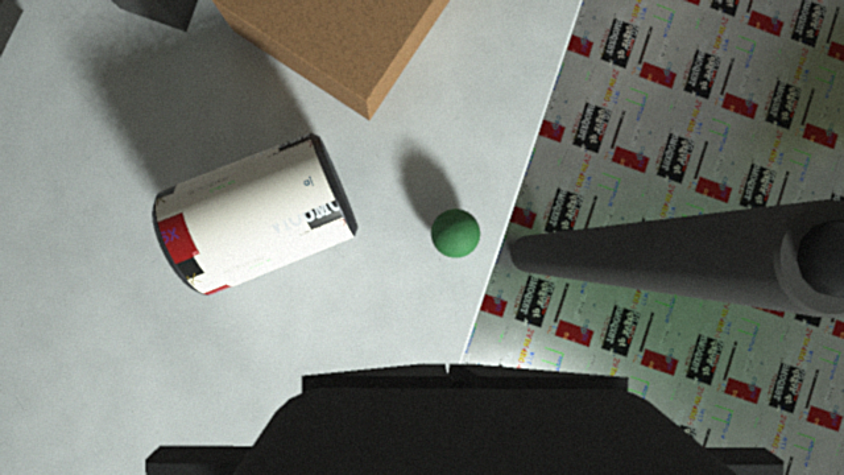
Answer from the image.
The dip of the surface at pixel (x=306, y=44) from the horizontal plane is 0°.
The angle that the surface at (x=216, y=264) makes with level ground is 39°.
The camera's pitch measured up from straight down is 4°.
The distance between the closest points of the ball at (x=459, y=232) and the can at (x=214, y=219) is 2.0 inches.
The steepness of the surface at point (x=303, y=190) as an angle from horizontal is 4°.
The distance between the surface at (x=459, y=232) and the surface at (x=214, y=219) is 6.1 inches.
